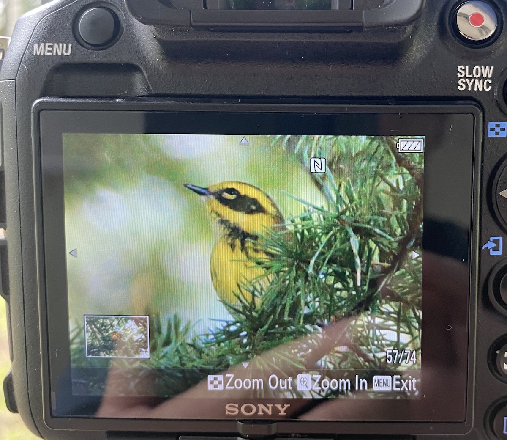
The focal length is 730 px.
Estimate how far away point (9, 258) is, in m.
0.129
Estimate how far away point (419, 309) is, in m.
0.124
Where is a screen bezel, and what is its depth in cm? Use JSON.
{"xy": [228, 125], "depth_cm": 12.2}
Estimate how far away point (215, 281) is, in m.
0.125
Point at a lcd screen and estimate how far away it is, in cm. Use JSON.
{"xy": [257, 267], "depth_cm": 12.4}
